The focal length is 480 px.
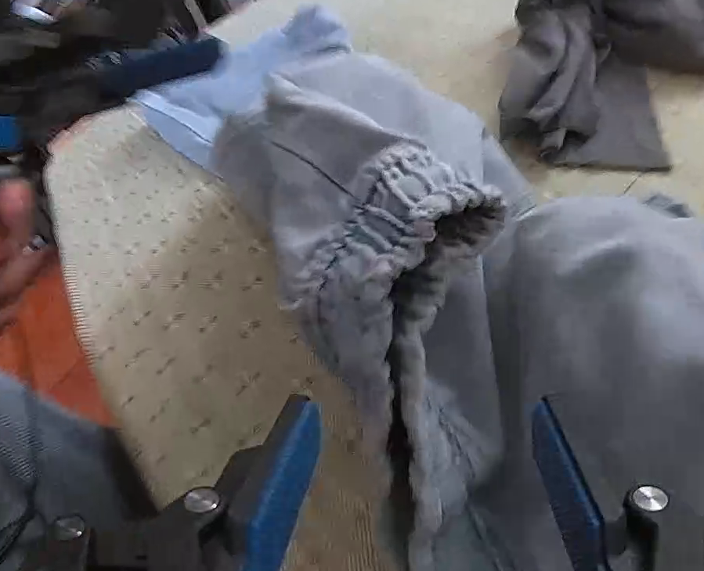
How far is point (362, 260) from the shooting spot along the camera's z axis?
7.26 inches

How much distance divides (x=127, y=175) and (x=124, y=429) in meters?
0.345

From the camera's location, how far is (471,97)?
16.86 inches

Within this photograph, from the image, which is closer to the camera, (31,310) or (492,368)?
(492,368)

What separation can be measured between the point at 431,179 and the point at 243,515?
141mm

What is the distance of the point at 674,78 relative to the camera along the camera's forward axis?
1.206ft

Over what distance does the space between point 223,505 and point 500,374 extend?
0.157 metres

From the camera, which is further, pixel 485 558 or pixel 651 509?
pixel 485 558

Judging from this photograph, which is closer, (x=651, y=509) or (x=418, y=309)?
(x=651, y=509)

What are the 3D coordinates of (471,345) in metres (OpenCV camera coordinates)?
(0.053, 0.027, 0.211)

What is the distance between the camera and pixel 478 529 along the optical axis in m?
0.195

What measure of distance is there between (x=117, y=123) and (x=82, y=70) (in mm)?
553

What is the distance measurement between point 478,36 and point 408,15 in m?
0.137

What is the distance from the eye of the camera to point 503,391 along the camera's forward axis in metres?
0.206

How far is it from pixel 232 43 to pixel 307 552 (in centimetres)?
73.7

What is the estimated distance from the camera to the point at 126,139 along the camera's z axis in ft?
2.048

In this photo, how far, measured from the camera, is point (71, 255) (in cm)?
50.1

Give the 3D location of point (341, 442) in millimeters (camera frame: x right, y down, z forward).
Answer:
(-8, 92, 278)

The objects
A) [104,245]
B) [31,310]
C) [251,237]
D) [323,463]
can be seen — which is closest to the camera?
[323,463]

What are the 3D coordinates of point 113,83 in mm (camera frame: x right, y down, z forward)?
(-122, -98, 205)

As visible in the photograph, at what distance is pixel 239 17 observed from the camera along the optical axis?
31.41 inches

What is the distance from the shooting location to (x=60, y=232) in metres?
0.544

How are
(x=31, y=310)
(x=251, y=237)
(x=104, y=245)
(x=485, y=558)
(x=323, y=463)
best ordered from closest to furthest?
(x=485, y=558), (x=323, y=463), (x=251, y=237), (x=104, y=245), (x=31, y=310)
